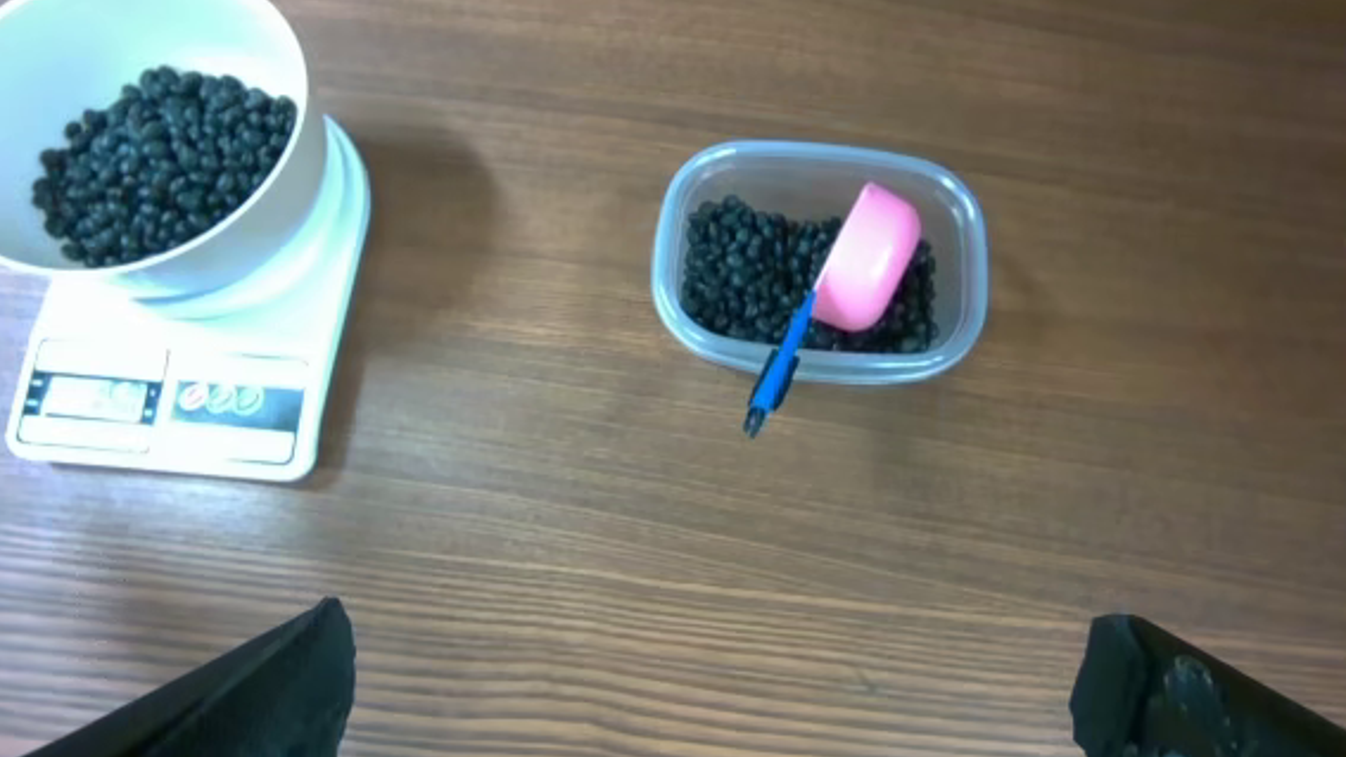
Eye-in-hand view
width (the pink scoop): 3.7cm.
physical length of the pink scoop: 6.9cm.
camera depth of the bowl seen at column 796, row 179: 40.4cm.
